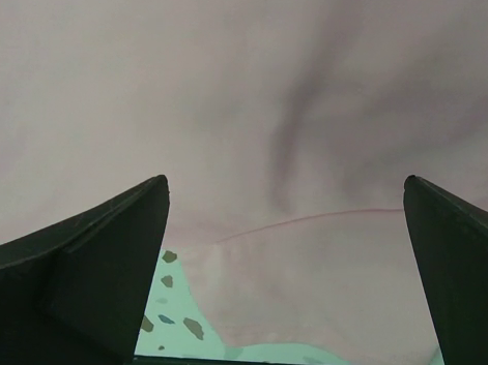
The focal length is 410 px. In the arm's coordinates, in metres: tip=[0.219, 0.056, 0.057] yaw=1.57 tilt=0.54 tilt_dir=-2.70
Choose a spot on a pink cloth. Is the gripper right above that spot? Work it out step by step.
Pink cloth: at (288, 47)
Spot straight below the gripper: (312, 134)
Offset right in the picture: about -0.011 m
Offset up in the picture: about 0.042 m
Picture right, in the arm's axes = (cos(yaw), sin(yaw)) = (cos(1.57), sin(1.57)) = (0.001, 1.000)
Picture up, in the arm's axes = (-sin(yaw), cos(yaw)) = (-1.000, 0.001)
Move = offset right * picture right + offset up * picture up = -0.011 * (0.001, 1.000) + 0.042 * (-1.000, 0.001) = (-0.042, -0.011) m
Target = tip + move = (0.219, 0.056) + (-0.042, -0.011) = (0.177, 0.045) m
Distance to move = sqrt((-0.042)^2 + (-0.011)^2) = 0.043 m
Lined up (within 0.02 m)? 0.043 >= 0.02, so no
